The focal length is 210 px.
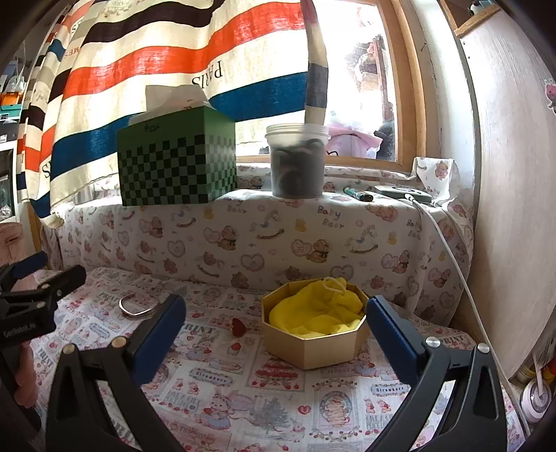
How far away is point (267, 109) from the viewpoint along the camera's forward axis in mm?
303

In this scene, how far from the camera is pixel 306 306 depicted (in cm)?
25.9

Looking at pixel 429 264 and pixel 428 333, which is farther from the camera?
pixel 429 264

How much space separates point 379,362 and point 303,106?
0.357 m

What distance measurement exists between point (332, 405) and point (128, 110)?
510 millimetres

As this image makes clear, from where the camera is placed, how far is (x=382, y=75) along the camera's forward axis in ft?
1.155

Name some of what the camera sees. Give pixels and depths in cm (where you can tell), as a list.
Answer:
- white cable (451, 257)
- wooden panel (514, 173)
- lighter (358, 194): 28.9 cm
- bangle (133, 307)

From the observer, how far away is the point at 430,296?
0.945 ft

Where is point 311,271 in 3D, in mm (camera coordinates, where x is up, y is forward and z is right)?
(-53, 305, 51)

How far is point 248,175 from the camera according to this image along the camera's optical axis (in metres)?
0.383

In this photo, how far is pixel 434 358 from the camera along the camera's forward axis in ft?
0.163

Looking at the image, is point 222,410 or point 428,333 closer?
point 222,410

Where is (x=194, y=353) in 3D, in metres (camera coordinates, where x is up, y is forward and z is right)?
(-0.130, 0.194, -0.090)

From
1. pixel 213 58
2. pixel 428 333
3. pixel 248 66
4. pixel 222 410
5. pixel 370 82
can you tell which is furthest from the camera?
pixel 370 82

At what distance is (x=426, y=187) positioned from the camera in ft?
1.031

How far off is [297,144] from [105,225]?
40.3cm

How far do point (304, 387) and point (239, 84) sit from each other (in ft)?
1.394

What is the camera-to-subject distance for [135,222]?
0.321 metres
